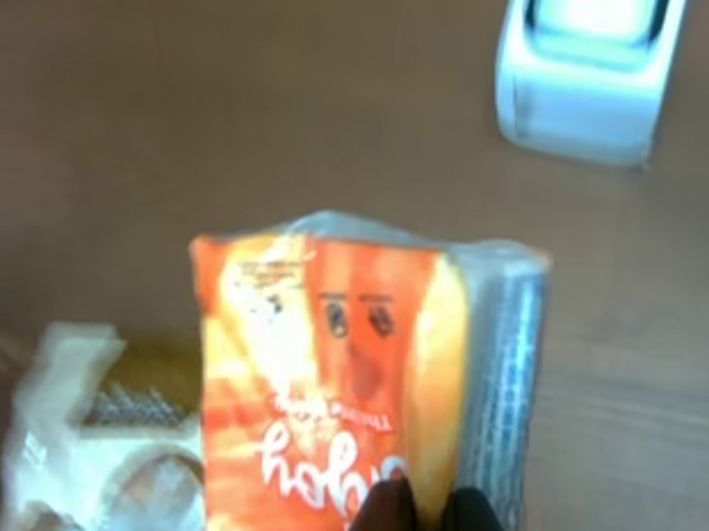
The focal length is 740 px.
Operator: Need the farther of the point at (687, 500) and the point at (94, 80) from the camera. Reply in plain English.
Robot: The point at (94, 80) is the farther one.
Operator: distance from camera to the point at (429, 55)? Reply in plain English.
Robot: Its depth is about 47.0 centimetres.
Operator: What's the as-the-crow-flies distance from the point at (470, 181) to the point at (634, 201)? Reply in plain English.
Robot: About 9.5 centimetres apart.
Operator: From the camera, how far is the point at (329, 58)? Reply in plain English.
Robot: The point at (329, 58) sits about 49.0 centimetres away.
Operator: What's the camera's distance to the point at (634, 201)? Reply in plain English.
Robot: Looks like 40.1 centimetres.
